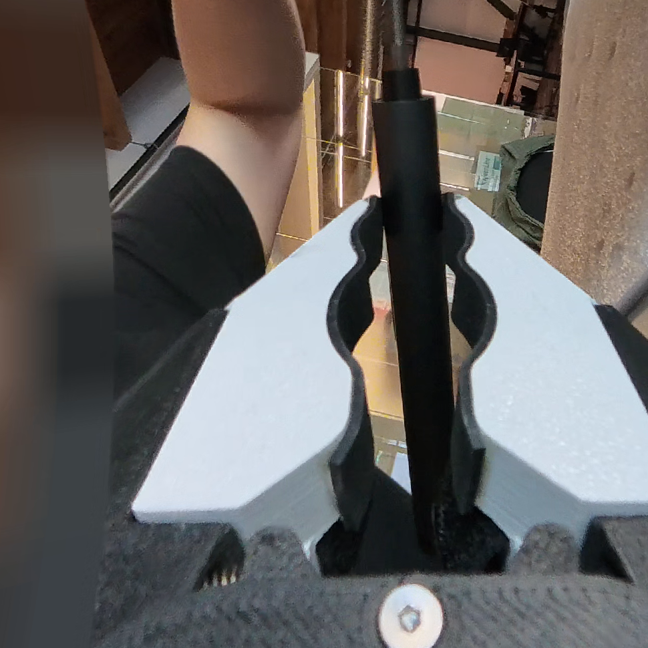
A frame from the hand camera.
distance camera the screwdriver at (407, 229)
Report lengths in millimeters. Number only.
136
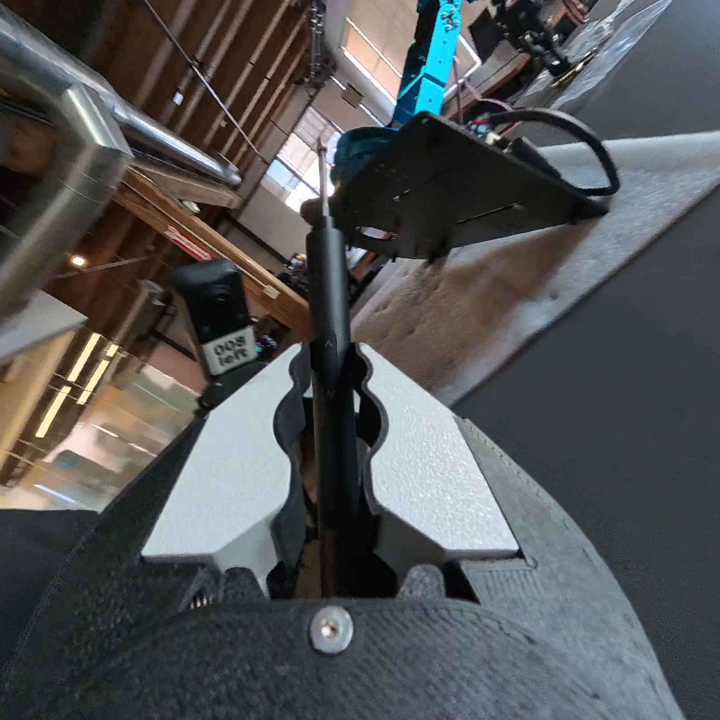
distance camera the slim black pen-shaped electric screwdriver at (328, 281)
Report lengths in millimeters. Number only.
144
